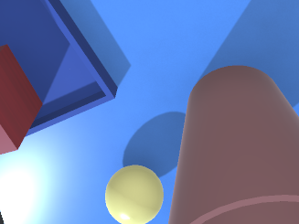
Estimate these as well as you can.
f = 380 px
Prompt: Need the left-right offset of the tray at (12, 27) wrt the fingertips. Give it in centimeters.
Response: 9.5 to the left

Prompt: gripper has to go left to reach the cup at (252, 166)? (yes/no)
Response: No

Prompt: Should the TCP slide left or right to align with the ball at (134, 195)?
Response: left

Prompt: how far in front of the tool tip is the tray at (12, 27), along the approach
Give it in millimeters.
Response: 140

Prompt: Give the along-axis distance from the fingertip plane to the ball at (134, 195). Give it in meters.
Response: 0.113

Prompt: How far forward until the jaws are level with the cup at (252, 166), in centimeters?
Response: 4.4

